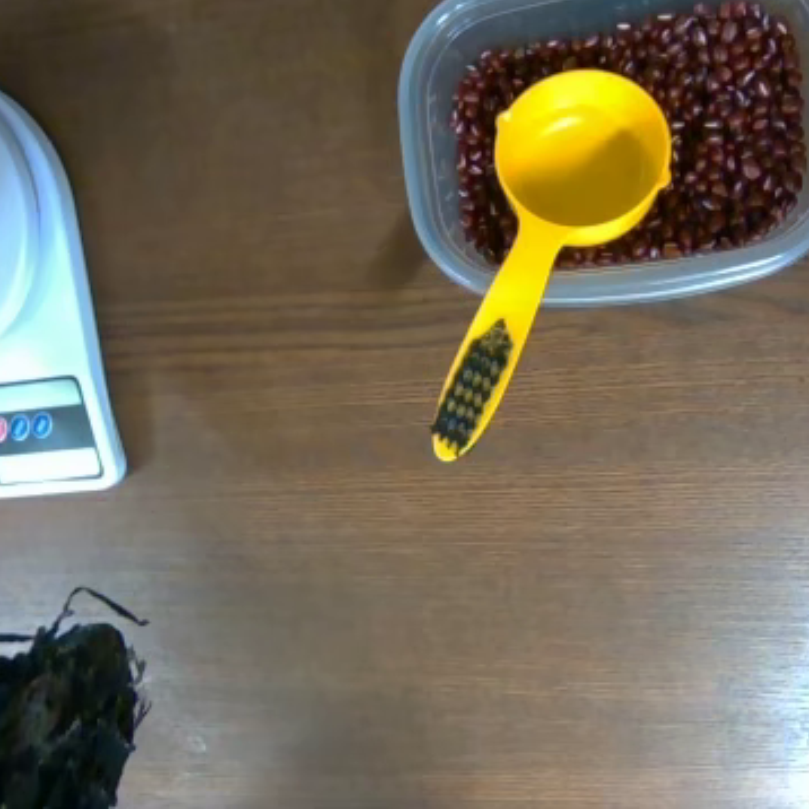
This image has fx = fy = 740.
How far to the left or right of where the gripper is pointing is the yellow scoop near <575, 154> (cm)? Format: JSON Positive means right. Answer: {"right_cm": 3.1}
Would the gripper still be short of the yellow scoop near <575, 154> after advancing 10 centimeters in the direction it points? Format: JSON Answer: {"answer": true}
